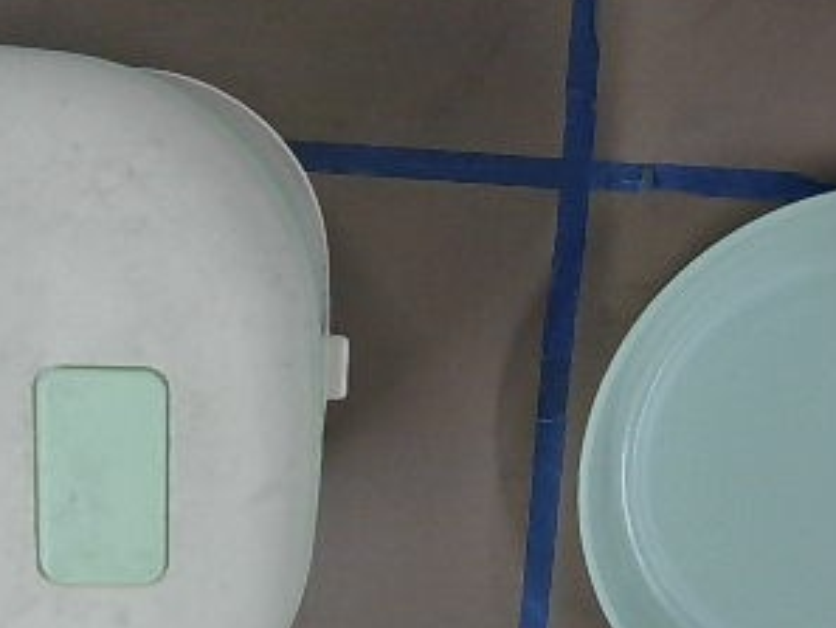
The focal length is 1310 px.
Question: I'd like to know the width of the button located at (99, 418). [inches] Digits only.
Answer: 1.0

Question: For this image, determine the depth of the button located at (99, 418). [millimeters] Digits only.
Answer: 256

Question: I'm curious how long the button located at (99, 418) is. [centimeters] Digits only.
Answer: 4.4

